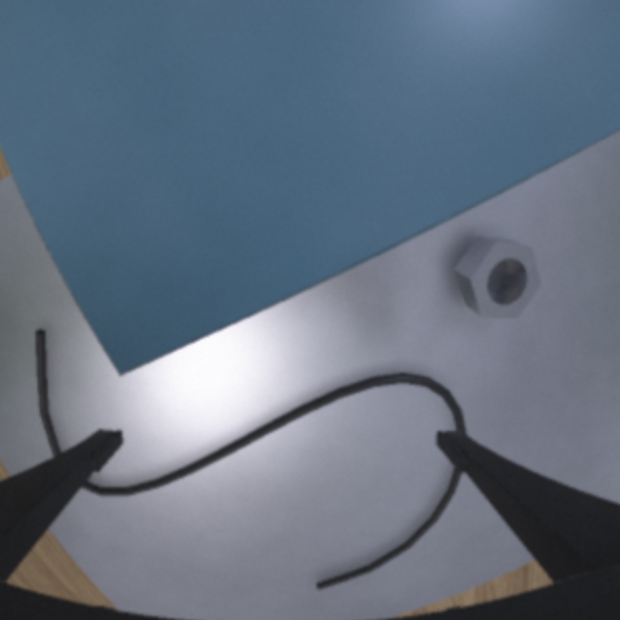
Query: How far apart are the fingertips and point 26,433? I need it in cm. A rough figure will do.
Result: 11
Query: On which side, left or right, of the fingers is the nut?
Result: right
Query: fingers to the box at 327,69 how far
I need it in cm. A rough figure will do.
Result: 10
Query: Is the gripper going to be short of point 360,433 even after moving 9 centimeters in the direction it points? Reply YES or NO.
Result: NO.
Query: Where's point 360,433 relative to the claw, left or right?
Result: right
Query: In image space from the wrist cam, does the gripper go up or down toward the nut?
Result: up
